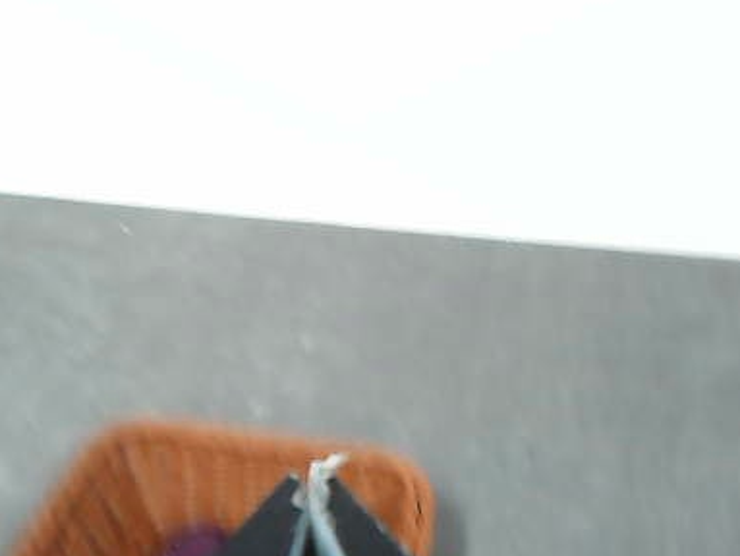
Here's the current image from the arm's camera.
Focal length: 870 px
Give the 3D distance separating the point at <661, 535> and the point at <319, 109>. Answer in inches. Roughly is fine. Digits only.
Answer: 17
Of the point at <661, 535> and the point at <319, 109>, which one is farther from the camera?
Answer: point at <319, 109>
What's the distance from my viewpoint to the point at <511, 499> (inches)? Roughly is fine. Digits only.
Answer: 21
At what distance from the camera does the point at <706, 443> appear (inches)? Roughly is fine. Digits only.
Answer: 23
